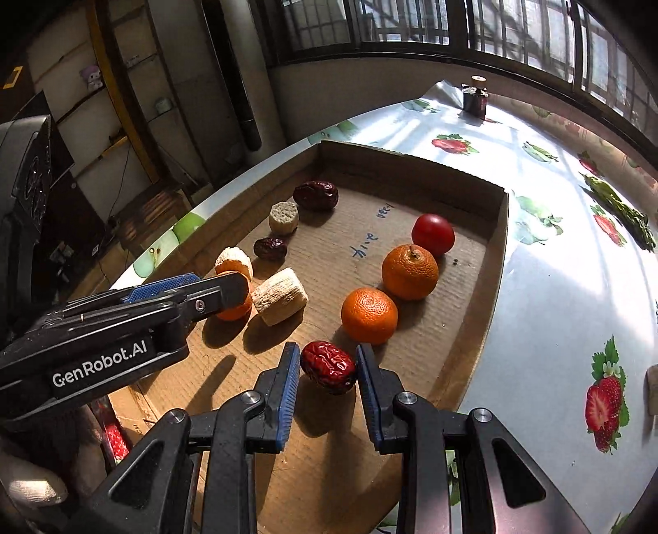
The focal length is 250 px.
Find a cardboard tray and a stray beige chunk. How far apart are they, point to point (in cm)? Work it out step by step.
Cardboard tray: at (330, 482), depth ≈ 10.0 cm
Stray beige chunk: at (279, 295), depth ≈ 14.2 cm
Gap in the image plane ≈ 9.9 cm
Depth gap = 14.2 - 10.0 = 4.2 cm
Straight-line distance = √(gap in the image plane² + depth gap²) = √(9.9² + 4.2²) = 10.8 cm
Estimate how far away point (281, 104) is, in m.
1.558
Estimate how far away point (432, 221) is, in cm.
16.0
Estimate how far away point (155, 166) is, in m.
1.378
